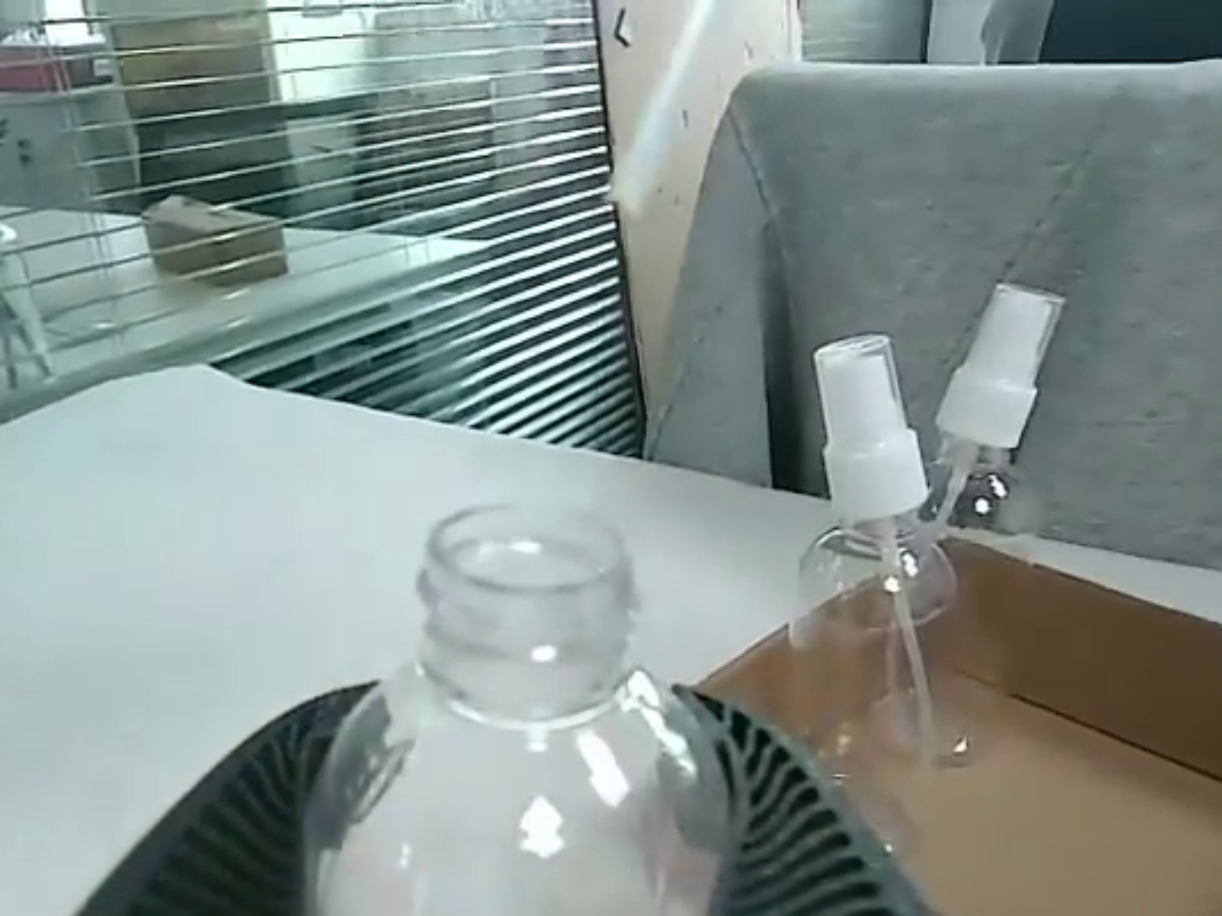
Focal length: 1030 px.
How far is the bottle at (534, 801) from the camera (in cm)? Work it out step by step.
Actual size ≈ 4.2 cm
Endpoints: (311, 801), (727, 801)
Size in pixels = 727 - 311 = 416 px
Distance = focal length × actual size / size in pixels = 1030 × 4.2 / 416 = 10.4 cm
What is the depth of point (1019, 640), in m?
0.354
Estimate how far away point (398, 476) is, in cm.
56.7
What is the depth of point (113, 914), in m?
0.086
